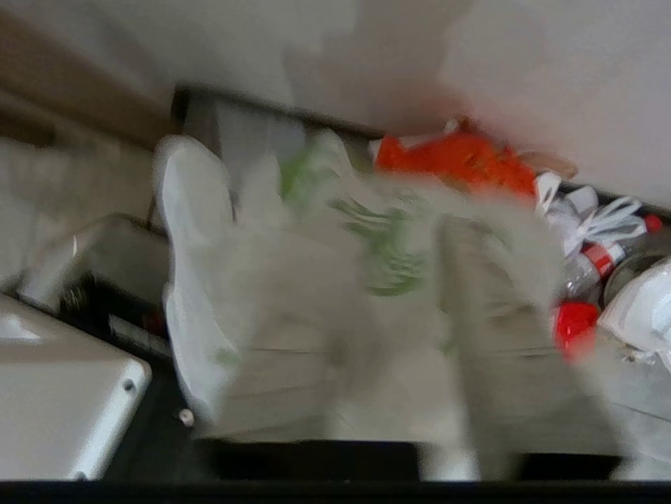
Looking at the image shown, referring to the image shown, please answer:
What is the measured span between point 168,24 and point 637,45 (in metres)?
0.554

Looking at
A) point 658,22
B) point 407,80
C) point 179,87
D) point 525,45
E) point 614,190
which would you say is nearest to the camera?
point 658,22

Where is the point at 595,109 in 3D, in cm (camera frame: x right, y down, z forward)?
(29.0, -15.8, 49.5)

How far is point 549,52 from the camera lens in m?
0.412

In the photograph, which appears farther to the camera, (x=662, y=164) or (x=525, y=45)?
(x=662, y=164)

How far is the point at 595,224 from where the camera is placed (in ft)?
2.603

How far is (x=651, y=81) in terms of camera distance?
1.342 ft

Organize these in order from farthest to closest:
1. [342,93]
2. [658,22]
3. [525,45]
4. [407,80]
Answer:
1. [342,93]
2. [407,80]
3. [525,45]
4. [658,22]

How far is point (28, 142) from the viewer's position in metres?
0.981

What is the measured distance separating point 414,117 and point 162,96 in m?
0.498

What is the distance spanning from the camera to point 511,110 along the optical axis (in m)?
0.564

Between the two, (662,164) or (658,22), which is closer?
(658,22)

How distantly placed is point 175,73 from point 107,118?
0.151 meters

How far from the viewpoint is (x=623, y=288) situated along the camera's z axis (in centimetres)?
75.9

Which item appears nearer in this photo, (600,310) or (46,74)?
(46,74)

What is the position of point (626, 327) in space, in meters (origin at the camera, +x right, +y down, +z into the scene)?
(0.481, 0.125, 0.731)

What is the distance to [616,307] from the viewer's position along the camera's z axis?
0.740 meters

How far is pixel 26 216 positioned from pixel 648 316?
126.8 centimetres

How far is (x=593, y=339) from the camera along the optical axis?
0.811m

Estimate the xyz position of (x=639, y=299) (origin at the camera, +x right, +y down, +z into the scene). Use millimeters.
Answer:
(510, 79, 740)

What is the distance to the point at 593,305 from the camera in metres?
0.813

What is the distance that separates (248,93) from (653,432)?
991mm

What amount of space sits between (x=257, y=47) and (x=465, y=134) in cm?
32.2
